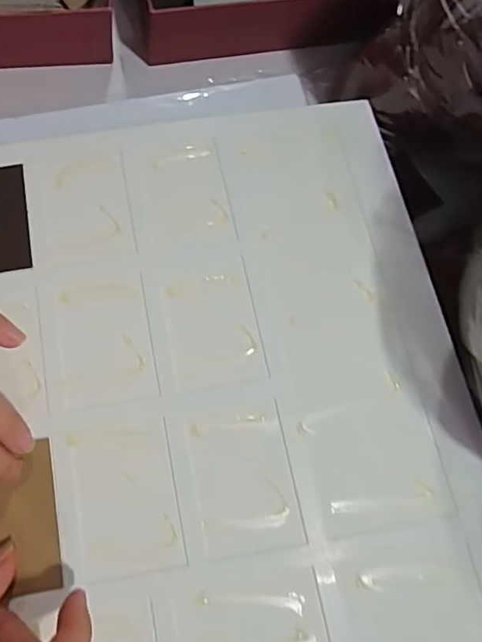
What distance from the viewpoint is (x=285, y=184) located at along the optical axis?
0.329 m

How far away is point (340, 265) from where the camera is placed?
1.077ft

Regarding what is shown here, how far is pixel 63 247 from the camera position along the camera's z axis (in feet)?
0.959

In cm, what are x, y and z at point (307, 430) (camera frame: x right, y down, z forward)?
(3.1, 5.3, 30.3)

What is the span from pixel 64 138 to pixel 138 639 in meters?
0.269

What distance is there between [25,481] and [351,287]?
0.683ft

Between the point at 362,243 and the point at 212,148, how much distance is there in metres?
0.107

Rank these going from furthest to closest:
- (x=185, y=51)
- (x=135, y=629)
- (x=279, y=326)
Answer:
(x=185, y=51) > (x=279, y=326) > (x=135, y=629)

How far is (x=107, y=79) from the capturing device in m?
0.377

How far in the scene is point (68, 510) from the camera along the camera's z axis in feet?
0.906

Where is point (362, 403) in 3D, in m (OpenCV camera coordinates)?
(0.060, 0.039, 0.312)

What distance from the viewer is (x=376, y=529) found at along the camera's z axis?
304 mm

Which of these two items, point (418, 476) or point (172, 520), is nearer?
point (172, 520)

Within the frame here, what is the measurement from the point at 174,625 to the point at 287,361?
5.39 inches

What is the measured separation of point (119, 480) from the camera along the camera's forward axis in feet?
0.931

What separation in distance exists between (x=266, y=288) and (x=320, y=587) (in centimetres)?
14.7

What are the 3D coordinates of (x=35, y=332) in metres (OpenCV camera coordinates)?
(-0.115, 0.005, 0.285)

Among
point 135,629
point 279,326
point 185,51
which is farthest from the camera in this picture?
point 185,51

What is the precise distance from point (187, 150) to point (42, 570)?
241 millimetres

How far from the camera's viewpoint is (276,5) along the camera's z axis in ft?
1.128

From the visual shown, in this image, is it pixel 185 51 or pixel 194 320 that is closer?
pixel 194 320

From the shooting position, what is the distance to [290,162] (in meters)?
0.333
